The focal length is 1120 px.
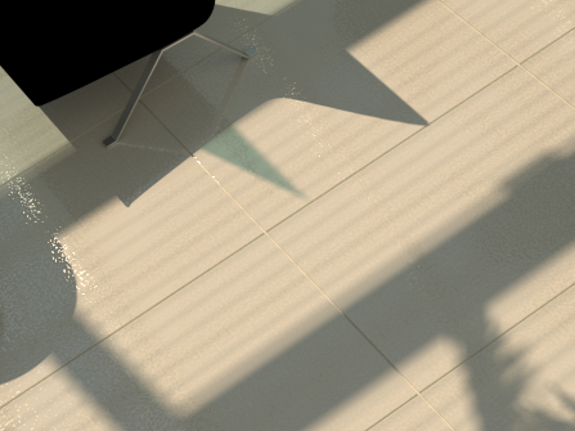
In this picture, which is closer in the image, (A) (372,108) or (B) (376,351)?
(B) (376,351)

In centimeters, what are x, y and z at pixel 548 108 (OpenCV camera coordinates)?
(91, -36, 415)

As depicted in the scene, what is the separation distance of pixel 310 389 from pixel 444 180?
0.92 metres

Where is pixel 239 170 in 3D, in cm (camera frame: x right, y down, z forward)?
(-17, -15, 412)

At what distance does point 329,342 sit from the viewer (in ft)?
11.9

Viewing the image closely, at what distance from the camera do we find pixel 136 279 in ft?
12.7

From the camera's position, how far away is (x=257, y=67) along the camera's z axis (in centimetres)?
441

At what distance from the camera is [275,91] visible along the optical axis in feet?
14.2

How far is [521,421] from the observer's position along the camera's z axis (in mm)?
3410

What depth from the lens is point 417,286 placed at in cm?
375

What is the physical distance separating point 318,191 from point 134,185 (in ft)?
2.19

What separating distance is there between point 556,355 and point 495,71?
3.93 feet

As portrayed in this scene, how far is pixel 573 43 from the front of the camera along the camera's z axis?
4329 mm

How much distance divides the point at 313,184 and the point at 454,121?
1.82ft

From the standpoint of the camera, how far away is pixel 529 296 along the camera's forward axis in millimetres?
3681

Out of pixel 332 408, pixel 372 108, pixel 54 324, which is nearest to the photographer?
pixel 332 408

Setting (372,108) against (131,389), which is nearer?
(131,389)

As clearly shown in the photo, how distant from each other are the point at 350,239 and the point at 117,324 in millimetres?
841

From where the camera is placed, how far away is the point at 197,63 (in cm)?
447

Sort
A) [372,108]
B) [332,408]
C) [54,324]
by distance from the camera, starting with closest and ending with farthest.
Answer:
1. [332,408]
2. [54,324]
3. [372,108]

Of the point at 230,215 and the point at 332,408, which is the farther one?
the point at 230,215

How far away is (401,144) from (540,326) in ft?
2.87

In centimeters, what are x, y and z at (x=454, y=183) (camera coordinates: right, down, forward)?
(57, -10, 399)
